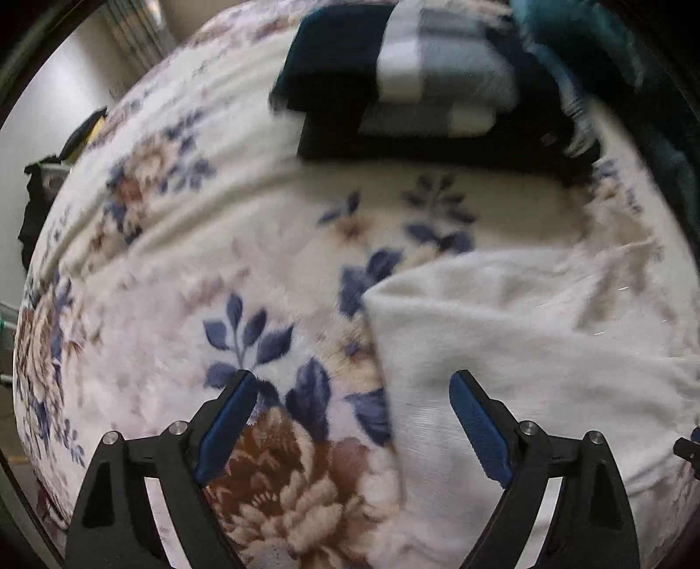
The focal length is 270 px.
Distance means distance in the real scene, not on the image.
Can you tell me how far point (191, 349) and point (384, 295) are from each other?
0.136 meters

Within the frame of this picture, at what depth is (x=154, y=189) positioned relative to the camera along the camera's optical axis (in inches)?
8.14

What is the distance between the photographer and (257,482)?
132mm

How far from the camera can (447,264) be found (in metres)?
0.169

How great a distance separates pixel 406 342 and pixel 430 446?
0.066 metres

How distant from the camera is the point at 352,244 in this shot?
0.176m

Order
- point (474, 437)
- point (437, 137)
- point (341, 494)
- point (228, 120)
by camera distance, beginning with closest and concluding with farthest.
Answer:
1. point (474, 437)
2. point (341, 494)
3. point (437, 137)
4. point (228, 120)

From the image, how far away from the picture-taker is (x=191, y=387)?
14.9 centimetres

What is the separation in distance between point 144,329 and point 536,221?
1.081 feet

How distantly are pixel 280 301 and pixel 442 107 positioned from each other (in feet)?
0.555

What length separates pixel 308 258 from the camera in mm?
174

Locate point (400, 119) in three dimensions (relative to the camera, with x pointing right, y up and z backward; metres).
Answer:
(0.033, 0.119, -0.155)

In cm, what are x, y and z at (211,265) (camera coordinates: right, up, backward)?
(-10.3, 2.0, -17.5)

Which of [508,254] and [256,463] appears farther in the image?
[508,254]

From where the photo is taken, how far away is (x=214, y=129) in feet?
0.734

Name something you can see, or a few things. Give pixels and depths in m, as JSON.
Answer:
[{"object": "blanket", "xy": [175, 263], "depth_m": 0.176}]

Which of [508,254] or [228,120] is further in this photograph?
[228,120]

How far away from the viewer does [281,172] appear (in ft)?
0.645
